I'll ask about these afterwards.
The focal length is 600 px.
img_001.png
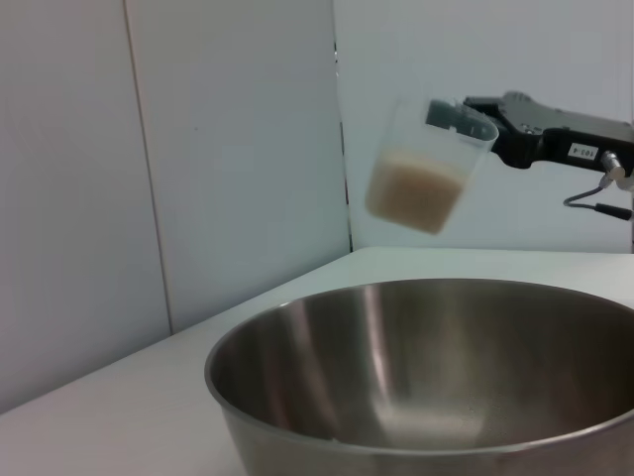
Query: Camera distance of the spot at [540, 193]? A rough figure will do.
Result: Approximately 817 mm.
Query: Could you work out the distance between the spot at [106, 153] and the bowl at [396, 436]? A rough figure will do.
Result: About 372 mm apart.
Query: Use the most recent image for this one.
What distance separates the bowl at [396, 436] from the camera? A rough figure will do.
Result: It's about 381 mm away.
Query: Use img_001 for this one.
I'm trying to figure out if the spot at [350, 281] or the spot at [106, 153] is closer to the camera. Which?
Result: Should be the spot at [106, 153].
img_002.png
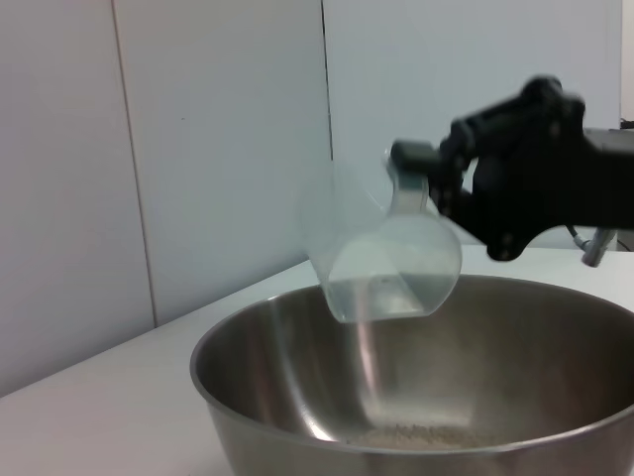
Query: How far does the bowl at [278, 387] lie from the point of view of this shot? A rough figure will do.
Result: The bowl at [278, 387] sits about 366 mm away.
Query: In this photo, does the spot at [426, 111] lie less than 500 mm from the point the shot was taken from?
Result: no
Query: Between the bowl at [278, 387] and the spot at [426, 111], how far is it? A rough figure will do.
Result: roughly 594 mm
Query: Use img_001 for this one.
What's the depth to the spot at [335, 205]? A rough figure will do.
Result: The depth is 917 mm.
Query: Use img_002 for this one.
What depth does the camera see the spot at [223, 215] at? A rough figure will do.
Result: Looks like 715 mm.
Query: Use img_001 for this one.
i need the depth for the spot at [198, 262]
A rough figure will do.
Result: It's about 670 mm away.
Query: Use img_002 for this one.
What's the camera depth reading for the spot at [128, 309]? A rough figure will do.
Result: Roughly 602 mm from the viewpoint.
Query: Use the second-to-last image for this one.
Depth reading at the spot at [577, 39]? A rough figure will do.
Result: Looks like 762 mm.
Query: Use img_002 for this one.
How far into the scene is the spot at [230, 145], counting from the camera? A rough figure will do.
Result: Roughly 723 mm from the viewpoint.
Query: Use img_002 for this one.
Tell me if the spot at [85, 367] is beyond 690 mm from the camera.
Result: no
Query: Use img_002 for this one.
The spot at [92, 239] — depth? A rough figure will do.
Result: About 563 mm.
